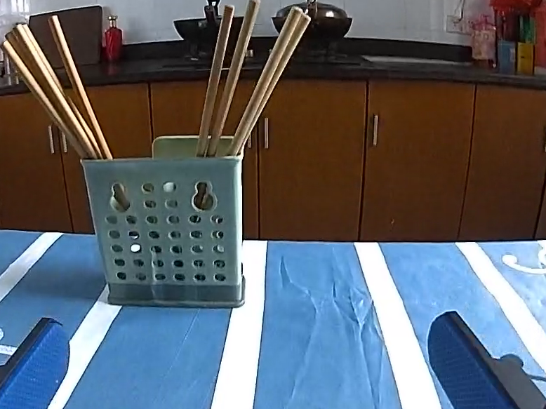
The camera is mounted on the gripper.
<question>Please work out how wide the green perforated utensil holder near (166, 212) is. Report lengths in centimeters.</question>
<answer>Approximately 12.6 cm.</answer>
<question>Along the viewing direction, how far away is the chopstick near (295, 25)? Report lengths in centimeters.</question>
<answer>That's 27.8 cm.</answer>
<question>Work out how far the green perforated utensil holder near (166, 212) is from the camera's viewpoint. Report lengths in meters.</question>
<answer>Around 0.349 m.</answer>
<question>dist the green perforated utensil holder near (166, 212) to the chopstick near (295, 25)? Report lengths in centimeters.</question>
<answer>roughly 17.7 cm</answer>
